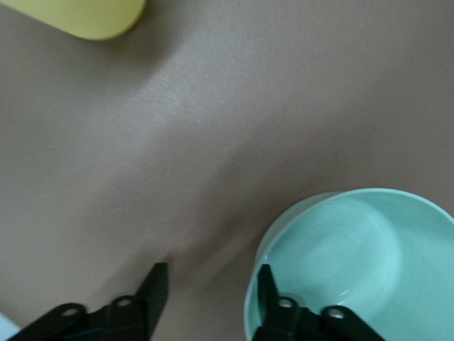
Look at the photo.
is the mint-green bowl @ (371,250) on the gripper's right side Yes
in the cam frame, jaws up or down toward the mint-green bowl up
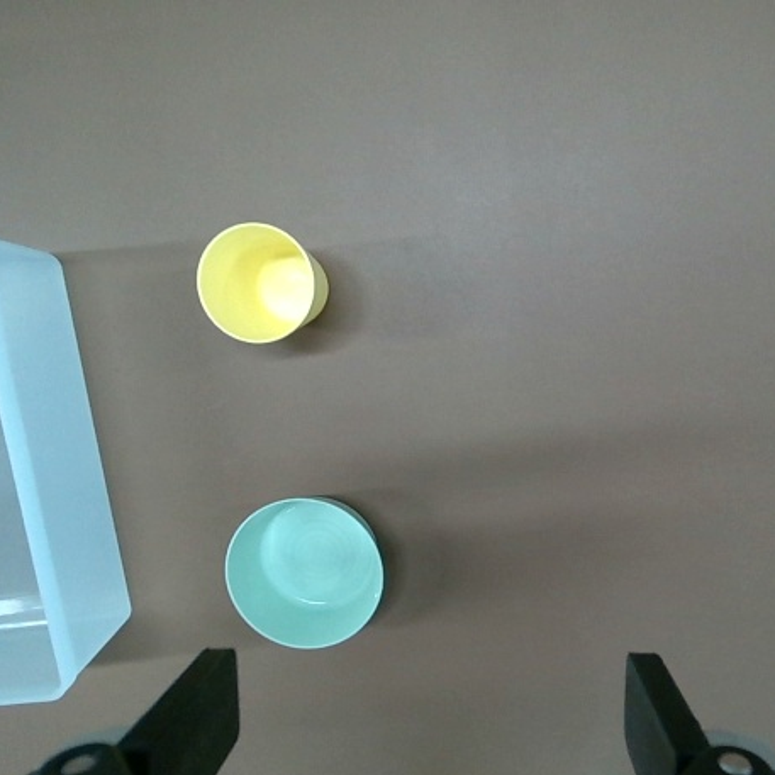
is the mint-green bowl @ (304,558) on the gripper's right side No
